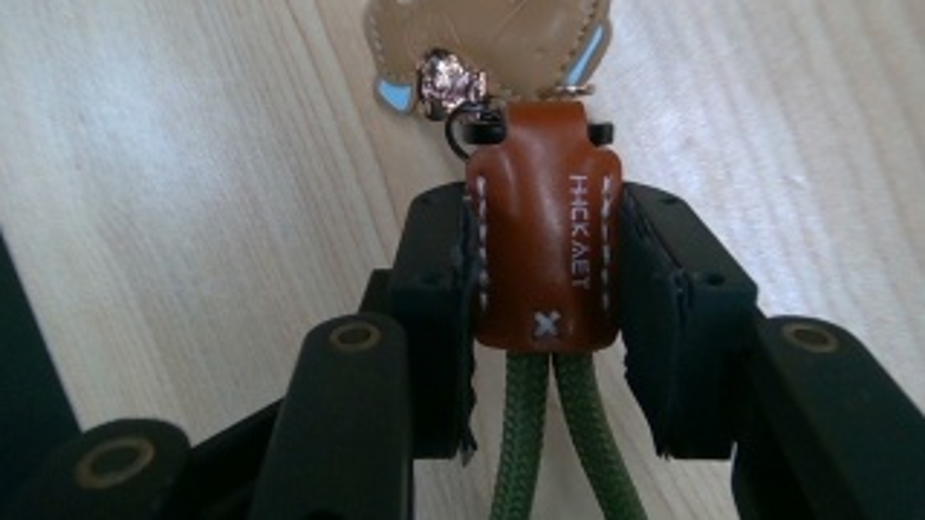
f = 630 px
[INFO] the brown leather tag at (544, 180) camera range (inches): 3.3
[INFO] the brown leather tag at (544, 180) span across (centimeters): 1.9
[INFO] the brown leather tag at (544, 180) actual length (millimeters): 34
